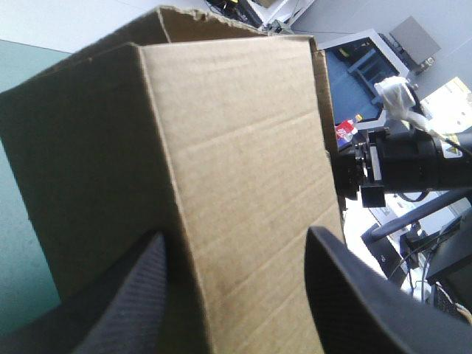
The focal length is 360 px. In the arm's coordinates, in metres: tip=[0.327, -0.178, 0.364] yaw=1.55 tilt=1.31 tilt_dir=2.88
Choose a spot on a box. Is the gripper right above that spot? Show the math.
Box: pixel (190, 140)
Where the gripper would land: (219, 267)
Gap right in the image ~ -0.030 m
Gap up in the image ~ 0.024 m
Image right, in the arm's axes = (cos(yaw), sin(yaw)) = (cos(1.55), sin(1.55)) = (0.021, 1.000)
Image up, in the arm's axes = (-sin(yaw), cos(yaw)) = (-1.000, 0.021)
Move = gap right * image right + gap up * image up = -0.030 * (0.021, 1.000) + 0.024 * (-1.000, 0.021) = (-0.025, -0.029) m
Goal = tip + move = (0.327, -0.178) + (-0.025, -0.029) = (0.302, -0.207) m
Distance to move = sqrt((-0.025)**2 + (-0.029)**2) = 0.038 m
Lined up (within 0.02 m)? 0.038 >= 0.02, so no
